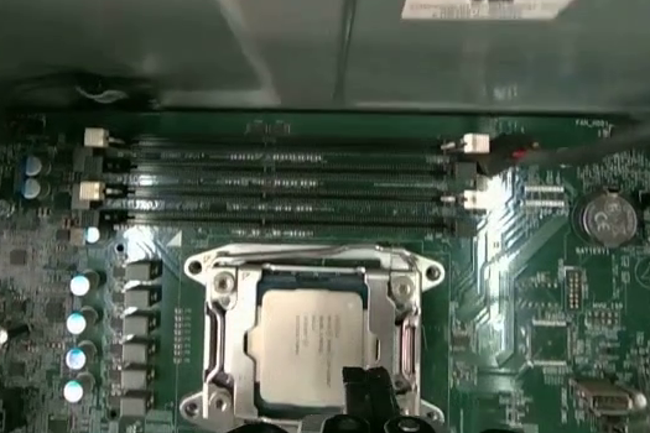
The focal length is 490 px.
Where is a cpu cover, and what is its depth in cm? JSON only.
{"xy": [229, 338], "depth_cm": 19.0}
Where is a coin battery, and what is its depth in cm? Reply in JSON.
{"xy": [607, 218], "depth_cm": 18.5}
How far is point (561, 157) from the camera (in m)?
0.15
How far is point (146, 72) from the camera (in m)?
0.16
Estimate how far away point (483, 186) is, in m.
0.18
